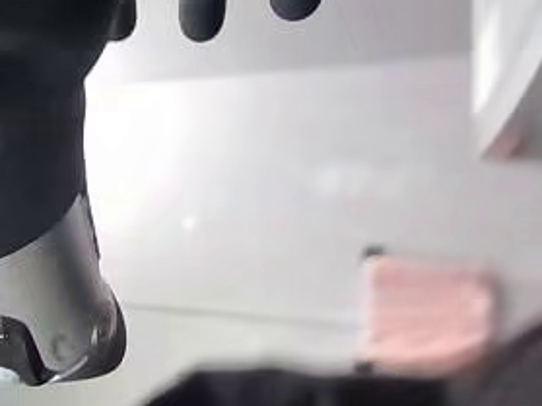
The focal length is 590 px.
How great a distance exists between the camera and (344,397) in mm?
156

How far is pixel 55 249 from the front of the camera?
10.5 centimetres

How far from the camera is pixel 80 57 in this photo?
0.223 feet

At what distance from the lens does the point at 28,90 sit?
67 millimetres

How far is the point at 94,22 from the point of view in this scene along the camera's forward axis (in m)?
0.06

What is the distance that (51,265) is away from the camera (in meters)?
0.11

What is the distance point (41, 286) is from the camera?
4.35 inches
